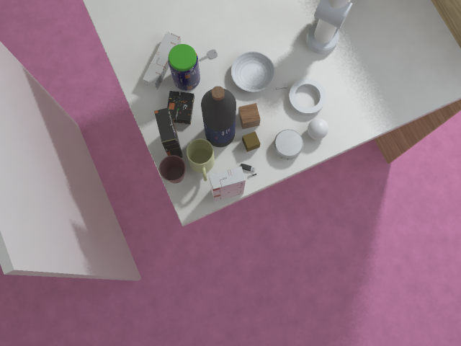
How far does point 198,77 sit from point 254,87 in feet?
0.563

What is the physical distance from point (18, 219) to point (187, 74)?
1.932 feet

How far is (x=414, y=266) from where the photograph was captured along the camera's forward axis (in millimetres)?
2250

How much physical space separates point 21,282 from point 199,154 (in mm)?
1324

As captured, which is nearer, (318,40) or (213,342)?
(318,40)

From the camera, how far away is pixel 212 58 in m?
1.475

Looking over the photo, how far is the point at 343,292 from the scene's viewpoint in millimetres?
2222

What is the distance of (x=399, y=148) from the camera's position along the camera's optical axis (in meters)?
2.173

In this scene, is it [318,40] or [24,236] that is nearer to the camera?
[24,236]

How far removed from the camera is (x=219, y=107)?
1.155 m

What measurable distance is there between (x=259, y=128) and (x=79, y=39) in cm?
149.5

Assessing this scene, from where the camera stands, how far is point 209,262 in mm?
2250

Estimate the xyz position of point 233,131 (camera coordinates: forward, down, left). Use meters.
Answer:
(1.334, -0.115, -0.007)

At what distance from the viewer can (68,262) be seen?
48.96 inches

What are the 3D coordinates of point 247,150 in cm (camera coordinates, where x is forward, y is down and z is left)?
(139.2, -6.6, -4.9)

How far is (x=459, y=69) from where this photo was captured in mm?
1474

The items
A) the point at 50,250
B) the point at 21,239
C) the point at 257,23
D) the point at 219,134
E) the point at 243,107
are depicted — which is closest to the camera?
the point at 21,239

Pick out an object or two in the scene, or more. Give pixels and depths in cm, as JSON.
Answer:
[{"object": "block", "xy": [251, 141], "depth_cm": 137.7}, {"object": "bottle", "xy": [219, 116], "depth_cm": 117.6}]
